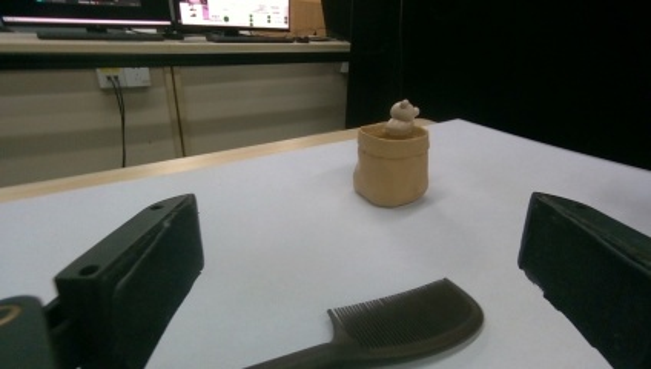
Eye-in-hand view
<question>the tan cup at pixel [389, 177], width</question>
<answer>It measures about 2.9 inches.</answer>
